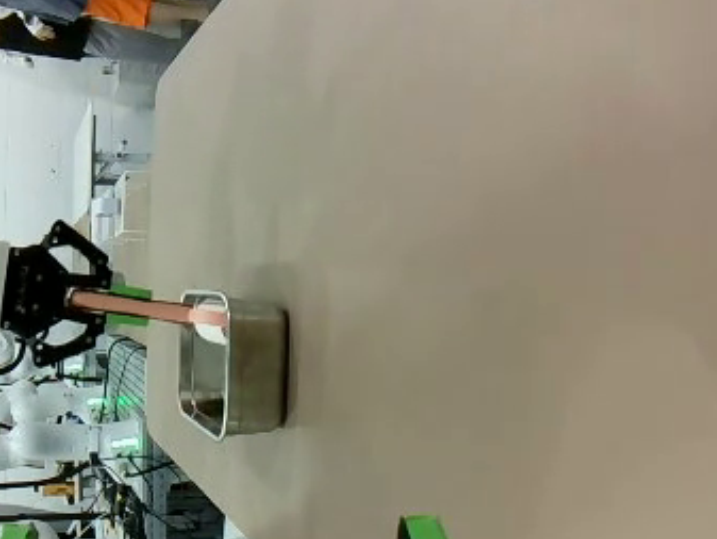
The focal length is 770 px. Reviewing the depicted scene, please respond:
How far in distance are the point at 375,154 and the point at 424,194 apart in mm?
72

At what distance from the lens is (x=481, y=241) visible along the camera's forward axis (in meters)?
0.404

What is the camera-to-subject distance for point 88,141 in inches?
136.76

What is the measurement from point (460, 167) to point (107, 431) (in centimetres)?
208.3

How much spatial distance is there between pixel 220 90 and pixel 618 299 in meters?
0.667

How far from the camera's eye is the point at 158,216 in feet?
3.847

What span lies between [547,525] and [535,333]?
89 mm

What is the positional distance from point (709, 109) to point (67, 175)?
4.277 metres

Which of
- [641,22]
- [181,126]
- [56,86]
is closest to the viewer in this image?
[641,22]

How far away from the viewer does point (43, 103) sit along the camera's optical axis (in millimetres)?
4142

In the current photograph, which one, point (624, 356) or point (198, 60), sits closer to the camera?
point (624, 356)

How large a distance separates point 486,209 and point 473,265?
30 mm

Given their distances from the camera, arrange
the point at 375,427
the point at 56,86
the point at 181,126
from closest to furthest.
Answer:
1. the point at 375,427
2. the point at 181,126
3. the point at 56,86

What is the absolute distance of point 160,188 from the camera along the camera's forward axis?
3.871 feet

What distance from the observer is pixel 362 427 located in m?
0.518

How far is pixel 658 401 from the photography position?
0.941ft

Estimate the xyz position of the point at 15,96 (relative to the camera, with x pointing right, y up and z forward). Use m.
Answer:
(-1.923, 1.032, 4.077)

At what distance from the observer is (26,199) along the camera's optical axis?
403.0 centimetres

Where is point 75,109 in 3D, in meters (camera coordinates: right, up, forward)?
(-1.598, 0.950, 4.205)

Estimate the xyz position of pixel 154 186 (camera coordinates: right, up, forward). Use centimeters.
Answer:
(-32.8, 13.9, 122.9)

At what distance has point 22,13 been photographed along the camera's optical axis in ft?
11.915

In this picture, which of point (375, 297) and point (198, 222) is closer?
point (375, 297)

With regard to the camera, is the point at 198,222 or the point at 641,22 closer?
the point at 641,22
